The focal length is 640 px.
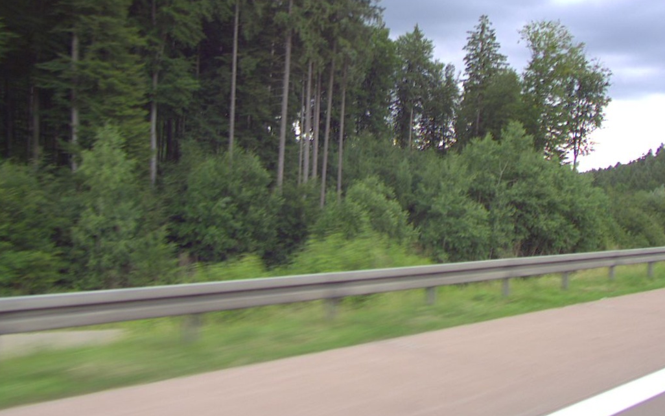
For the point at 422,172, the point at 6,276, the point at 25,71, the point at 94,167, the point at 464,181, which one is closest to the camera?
the point at 6,276

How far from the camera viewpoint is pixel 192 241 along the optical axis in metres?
46.1

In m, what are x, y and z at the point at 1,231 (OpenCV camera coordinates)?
(-17.19, 1.17, 32.68)

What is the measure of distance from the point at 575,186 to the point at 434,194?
46.4 ft

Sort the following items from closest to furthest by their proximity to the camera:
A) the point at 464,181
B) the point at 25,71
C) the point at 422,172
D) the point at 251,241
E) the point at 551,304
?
the point at 551,304 < the point at 251,241 < the point at 25,71 < the point at 464,181 < the point at 422,172

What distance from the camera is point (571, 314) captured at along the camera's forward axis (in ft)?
31.2

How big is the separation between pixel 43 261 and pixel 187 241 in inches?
582

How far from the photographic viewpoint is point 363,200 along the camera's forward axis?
155 feet

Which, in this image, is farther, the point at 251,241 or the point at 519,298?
the point at 251,241

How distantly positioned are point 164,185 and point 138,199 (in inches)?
239

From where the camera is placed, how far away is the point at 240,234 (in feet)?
147

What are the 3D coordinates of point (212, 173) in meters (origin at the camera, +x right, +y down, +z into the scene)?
(-8.60, -2.35, 45.77)

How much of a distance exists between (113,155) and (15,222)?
6196 mm

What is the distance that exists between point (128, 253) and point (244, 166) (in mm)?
13843

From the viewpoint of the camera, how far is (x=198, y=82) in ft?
183

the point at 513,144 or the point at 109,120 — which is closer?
the point at 109,120

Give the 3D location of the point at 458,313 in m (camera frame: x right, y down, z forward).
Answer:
(1.75, 1.42, 9.09)

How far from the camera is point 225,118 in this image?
2315 inches

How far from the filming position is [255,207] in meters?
45.7

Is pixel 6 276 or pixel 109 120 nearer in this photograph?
pixel 6 276

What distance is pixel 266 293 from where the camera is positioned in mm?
7142

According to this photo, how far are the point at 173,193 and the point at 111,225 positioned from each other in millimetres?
7975

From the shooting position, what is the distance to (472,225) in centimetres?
5391
